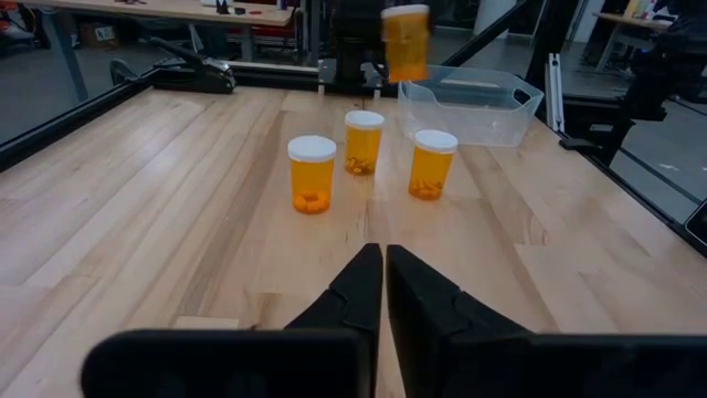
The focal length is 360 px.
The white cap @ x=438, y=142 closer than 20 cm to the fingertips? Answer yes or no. no
